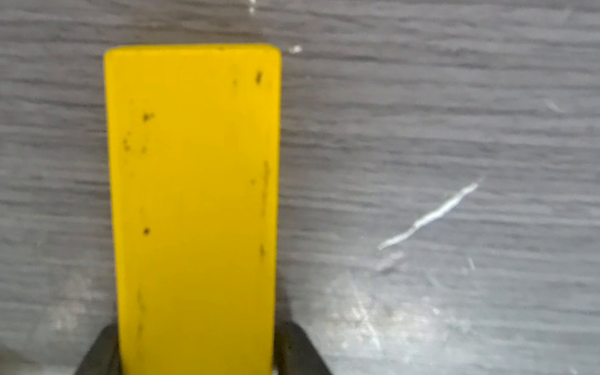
Estimate, in the real 3D scene, the distance from point (517, 25) to point (431, 39). I need it in cm. Tell me briefly. Estimated: 1.6 centimetres.
Is point (431, 39) at less than 4 centimetres from the camera? Reply YES or NO. NO
Where along the depth axis is point (503, 26), counting from the camera in cm? Tell me briefly. It's roughly 8.9 centimetres from the lens.
Give me the depth of point (517, 25). I need it in cm. Tell me briefly. It's 8.9 centimetres away.
what is distance of point (510, 48) to the camera
I need it in cm. Tell me briefly. 9.1 centimetres, roughly.
What's the camera's distance to point (204, 148) in cm? Tell me briefly. The camera is 6.9 centimetres from point (204, 148).
